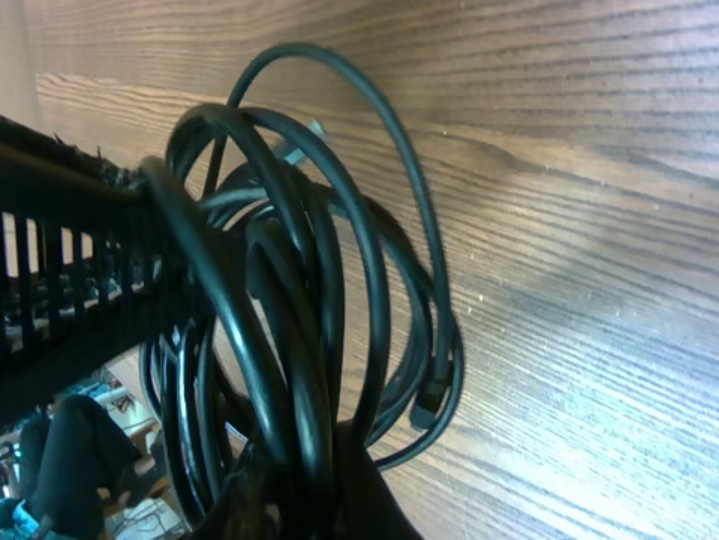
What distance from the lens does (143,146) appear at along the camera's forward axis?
0.476m

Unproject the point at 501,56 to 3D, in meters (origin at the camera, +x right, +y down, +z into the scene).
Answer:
(0.064, -0.097, 0.225)

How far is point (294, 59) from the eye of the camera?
0.310m

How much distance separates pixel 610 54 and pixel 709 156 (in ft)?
0.175

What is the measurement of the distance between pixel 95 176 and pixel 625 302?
210mm

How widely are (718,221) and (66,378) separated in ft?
0.717

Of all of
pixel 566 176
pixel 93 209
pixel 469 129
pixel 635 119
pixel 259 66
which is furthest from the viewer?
pixel 259 66

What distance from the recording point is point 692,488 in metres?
0.218

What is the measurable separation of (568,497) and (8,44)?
2.669ft

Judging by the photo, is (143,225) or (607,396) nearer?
(143,225)

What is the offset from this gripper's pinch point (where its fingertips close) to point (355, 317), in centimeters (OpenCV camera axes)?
(0.4, -0.3, 23.4)

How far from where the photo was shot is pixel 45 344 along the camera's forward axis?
95mm

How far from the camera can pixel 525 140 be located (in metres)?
0.228

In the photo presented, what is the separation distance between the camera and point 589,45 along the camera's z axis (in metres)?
0.202

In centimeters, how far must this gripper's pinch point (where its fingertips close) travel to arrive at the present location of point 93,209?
6.5

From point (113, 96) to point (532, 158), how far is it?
45.6cm

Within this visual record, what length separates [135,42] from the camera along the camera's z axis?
439 mm

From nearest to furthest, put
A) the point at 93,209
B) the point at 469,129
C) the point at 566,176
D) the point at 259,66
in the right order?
the point at 93,209
the point at 566,176
the point at 469,129
the point at 259,66

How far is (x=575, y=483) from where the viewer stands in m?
0.253

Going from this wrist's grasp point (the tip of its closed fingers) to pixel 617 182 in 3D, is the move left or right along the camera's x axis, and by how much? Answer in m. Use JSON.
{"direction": "right", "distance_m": 0.113}

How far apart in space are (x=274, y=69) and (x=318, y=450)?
30.1 cm

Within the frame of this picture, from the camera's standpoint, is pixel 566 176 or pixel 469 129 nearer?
pixel 566 176

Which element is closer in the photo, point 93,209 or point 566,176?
point 93,209

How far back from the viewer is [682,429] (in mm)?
215

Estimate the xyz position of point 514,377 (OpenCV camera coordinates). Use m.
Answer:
(0.081, 0.056, 0.262)

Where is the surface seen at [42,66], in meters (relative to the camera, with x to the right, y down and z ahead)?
(-0.428, -0.274, 0.618)

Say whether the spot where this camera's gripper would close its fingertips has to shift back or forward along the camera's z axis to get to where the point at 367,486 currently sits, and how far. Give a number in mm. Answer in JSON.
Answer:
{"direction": "back", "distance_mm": 27}
